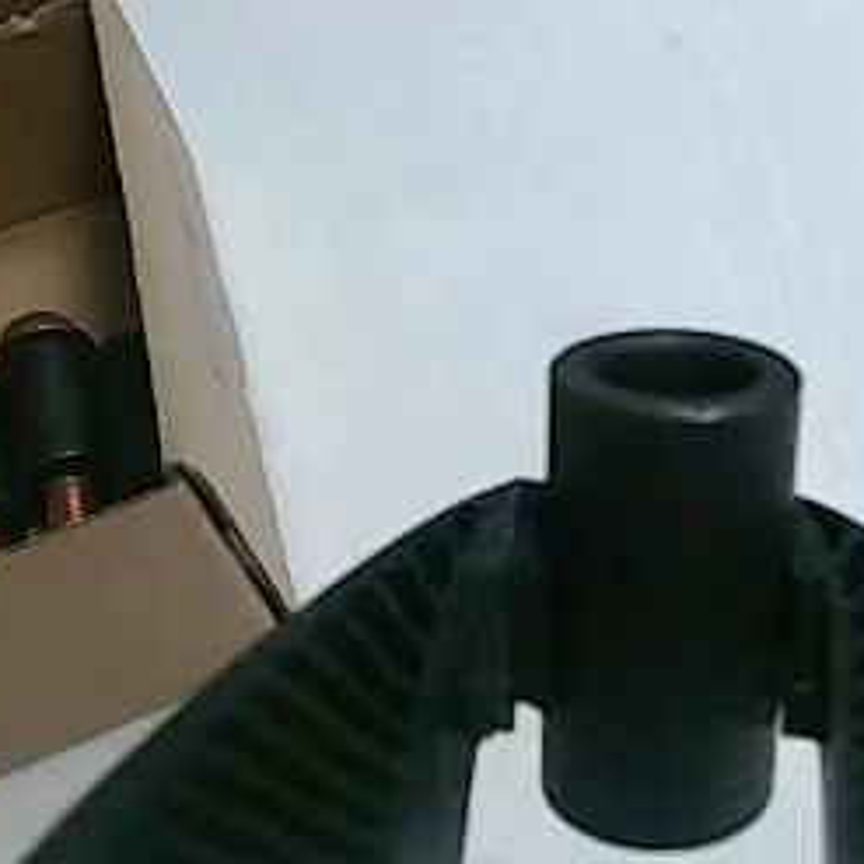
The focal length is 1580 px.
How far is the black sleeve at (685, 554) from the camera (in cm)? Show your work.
Actual span ≈ 4.4 cm
Edges: (676, 849), (693, 335)
Span in pixels = √((693 - 676)² + (849 - 335)²) = 514 px
Depth = focal length · actual span / span in pixels = 1580 · 4.4 / 514 = 13.5 cm
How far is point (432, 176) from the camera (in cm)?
35.1
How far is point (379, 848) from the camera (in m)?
0.09
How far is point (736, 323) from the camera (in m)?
0.31
